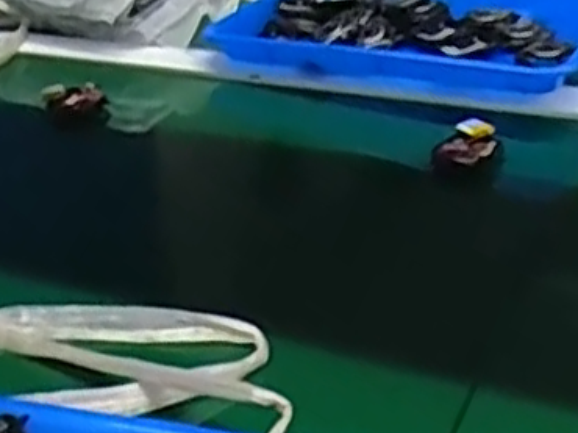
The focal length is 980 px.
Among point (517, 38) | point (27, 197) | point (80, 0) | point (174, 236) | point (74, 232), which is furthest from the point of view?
point (174, 236)

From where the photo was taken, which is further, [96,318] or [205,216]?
[205,216]

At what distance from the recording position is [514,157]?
2.195ft

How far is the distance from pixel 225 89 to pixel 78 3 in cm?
14.8

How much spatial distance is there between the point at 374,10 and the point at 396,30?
0.036 meters

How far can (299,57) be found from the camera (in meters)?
0.793

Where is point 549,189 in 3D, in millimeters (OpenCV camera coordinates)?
(182, -19, 693)

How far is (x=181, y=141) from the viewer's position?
2.006m

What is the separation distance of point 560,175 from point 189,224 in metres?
1.546

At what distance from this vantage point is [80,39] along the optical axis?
891mm

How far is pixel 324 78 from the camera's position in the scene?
778 mm

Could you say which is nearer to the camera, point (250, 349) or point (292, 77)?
point (250, 349)

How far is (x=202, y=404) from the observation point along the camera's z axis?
1.601 feet

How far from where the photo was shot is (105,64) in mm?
854

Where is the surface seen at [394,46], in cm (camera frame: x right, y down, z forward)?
(8.3, -13.5, 77.5)

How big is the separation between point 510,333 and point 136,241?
0.998 m

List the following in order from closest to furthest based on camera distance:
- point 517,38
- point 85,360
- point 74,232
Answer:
point 85,360
point 517,38
point 74,232

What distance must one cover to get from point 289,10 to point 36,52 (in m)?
0.242

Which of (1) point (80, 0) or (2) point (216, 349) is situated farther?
(1) point (80, 0)

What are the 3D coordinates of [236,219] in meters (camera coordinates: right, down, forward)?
(-0.127, 0.007, 2.372)

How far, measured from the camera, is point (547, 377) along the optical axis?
1.218 m

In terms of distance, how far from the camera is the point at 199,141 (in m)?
2.032

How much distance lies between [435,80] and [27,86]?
39.7 centimetres
